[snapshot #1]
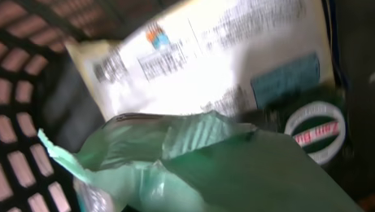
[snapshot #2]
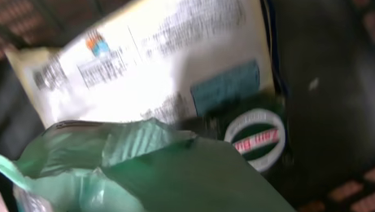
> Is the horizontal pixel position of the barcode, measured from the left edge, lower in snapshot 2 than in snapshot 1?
yes
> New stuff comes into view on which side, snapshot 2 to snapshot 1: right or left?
left
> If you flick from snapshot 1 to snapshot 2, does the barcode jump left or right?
left
